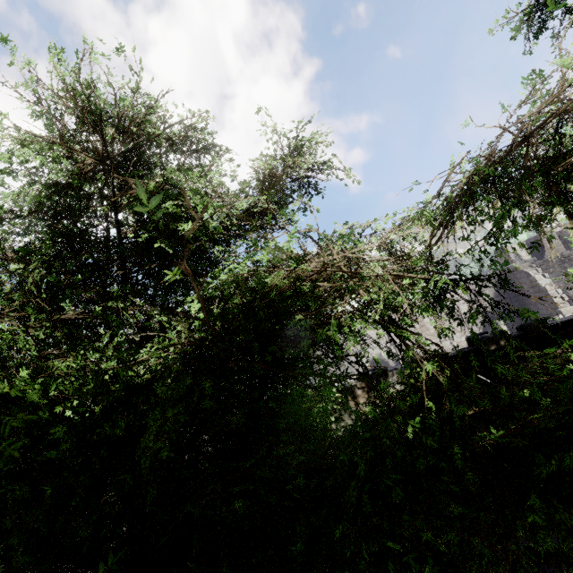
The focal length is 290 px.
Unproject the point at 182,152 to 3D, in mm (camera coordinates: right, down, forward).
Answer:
(-2298, -2949, 6312)

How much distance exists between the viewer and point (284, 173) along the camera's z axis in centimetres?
570

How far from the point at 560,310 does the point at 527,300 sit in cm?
358

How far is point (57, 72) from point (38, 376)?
2.92 metres

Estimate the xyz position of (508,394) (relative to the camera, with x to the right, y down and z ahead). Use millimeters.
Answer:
(2147, 1045, 2775)

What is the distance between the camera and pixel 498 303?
2.25m

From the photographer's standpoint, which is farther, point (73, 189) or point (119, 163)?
point (119, 163)

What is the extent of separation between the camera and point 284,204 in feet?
19.2

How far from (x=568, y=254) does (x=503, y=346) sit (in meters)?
24.1

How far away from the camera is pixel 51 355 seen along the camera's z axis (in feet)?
10.7

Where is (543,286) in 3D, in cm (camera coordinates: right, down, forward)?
(1741, 3, 1938)

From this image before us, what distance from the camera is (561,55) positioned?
5.26 ft

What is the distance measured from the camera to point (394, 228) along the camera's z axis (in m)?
5.86

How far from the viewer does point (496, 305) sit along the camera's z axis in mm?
2254

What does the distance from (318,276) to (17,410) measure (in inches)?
107

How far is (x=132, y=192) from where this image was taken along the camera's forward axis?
3.80 meters

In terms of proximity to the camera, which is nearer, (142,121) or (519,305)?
(142,121)

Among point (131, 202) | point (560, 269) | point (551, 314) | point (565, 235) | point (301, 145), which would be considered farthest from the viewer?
point (565, 235)

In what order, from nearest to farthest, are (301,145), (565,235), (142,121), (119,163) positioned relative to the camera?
1. (142,121)
2. (119,163)
3. (301,145)
4. (565,235)

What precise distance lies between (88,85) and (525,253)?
187 feet

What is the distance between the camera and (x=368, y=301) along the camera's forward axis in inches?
110

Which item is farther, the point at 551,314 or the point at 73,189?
the point at 551,314

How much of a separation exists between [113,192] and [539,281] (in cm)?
2532
